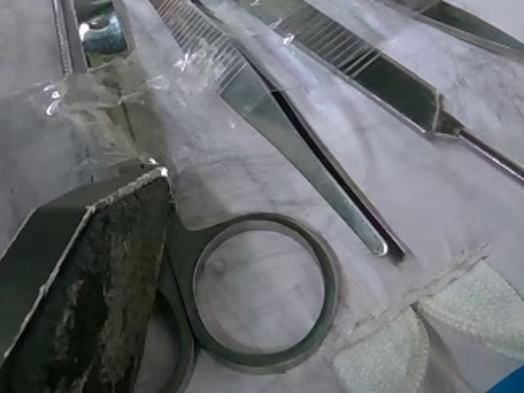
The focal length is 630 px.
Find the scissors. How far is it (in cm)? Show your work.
Location: (189, 248)
Endpoints: (169, 320), (312, 352)
Size in pixels = √((312 - 169)² + (352 - 320)²) = 147 px
Actual size ≈ 2.2 cm
Distance from the camera = focal length × actual size / size in pixels = 630 × 2.2 / 147 = 9.4 cm
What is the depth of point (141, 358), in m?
0.09
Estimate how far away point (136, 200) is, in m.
0.09
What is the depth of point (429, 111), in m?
0.12
